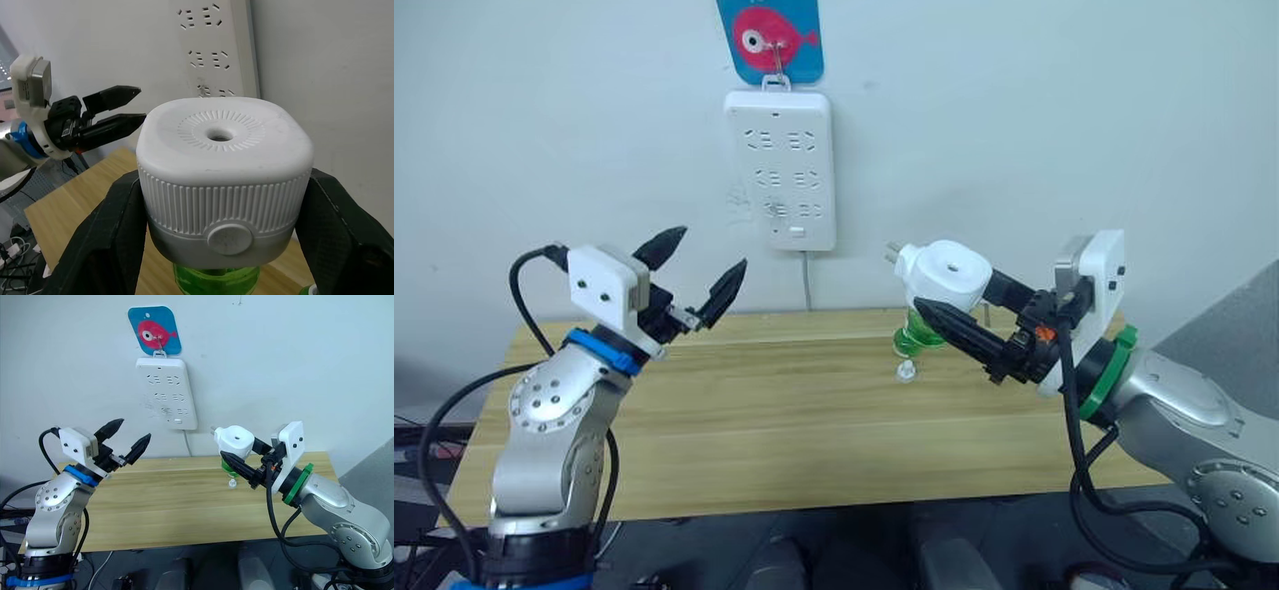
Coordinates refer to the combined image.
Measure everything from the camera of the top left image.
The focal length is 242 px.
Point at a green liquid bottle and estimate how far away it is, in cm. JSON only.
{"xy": [215, 279], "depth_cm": 8.8}
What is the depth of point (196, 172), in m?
0.06
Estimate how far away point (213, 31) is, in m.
0.24
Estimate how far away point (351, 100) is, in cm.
21.7
